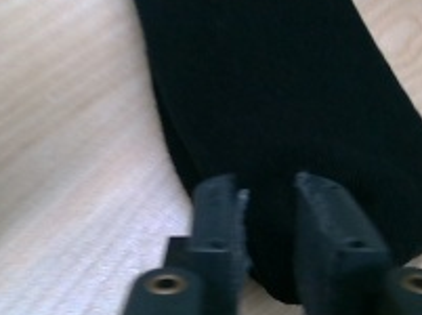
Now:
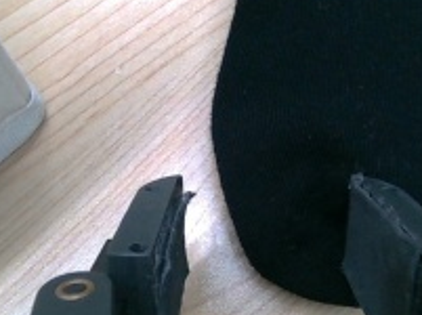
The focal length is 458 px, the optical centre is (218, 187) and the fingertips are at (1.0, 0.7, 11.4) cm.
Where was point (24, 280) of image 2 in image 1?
out of view
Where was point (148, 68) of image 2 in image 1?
[83, 97]
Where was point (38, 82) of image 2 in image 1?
out of view
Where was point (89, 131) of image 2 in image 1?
[20, 159]
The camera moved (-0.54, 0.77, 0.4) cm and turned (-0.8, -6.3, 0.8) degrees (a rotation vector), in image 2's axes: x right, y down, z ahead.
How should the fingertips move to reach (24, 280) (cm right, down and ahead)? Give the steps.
Match in image 1: out of view, so can't triangulate
Estimated depth ≈ 12.2 cm
Right of the camera = (x - centre x) · depth / focal length = (24 - 218) · 12.2 / 458 = -5.2 cm
Down from the camera = (y - centre y) · depth / focal length = (280 - 187) · 12.2 / 458 = 2.5 cm
Offset = (right, down, depth) - fingertips = (-5.2, 2.5, 12.2) - (1.0, 0.7, 11.4) = (-6.2, 1.8, 0.8) cm
Would the fingertips close on that exact spot? no
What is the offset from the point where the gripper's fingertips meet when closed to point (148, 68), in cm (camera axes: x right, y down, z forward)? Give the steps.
Match in image 1: (83, 97)
Lens distortion: small
With the camera's turn undone = (83, 97) rotated by (0.8, 6.3, -0.8) degrees = (135, 94)
Parallax in y = 94 - 68 = 26 px
Pixels from centre = 94 - 187 = -93 px
Depth = (focal length · move down - pixels from centre · move ahead) / parallax = (458 · 0.77 - (-93) · 0.4) / 26 = (352.66 - (-37.2)) / 26 = 389.86 / 26 = 15.0 cm
Right of the camera = (x - centre x) · depth / focal length = (148 - 218) · 15.0 / 458 = -2.3 cm
Down from the camera = (y - centre y) · depth / focal length = (68 - 187) · 15.0 / 458 = -3.9 cm
Offset = (right, down, depth) - fingertips = (-2.3, -3.9, 15.0) - (1.0, 0.7, 11.4) = (-3.3, -4.6, 3.6) cm
Would the fingertips close on that exact spot? no
